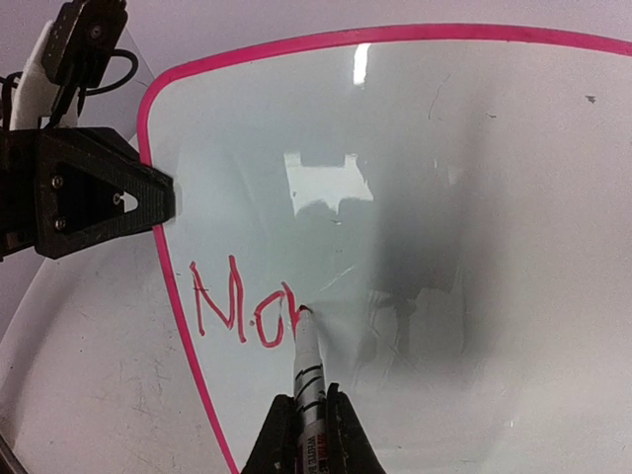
What's the camera's distance to the spot at pixel (145, 132)? [inches]
=> 5.2 inches
Distance from camera: which is greater, the spot at pixel (192, 92) or the white marker @ (308, 370)?
=> The spot at pixel (192, 92)
Camera distance of the spot at pixel (461, 375)? [inches]
=> 5.3 inches
What depth does the camera see the spot at pixel (371, 306) at? [inches]
=> 5.2 inches
How far is it from the white marker @ (308, 370) over to the spot at pixel (192, 92)? [inches]
=> 4.4 inches
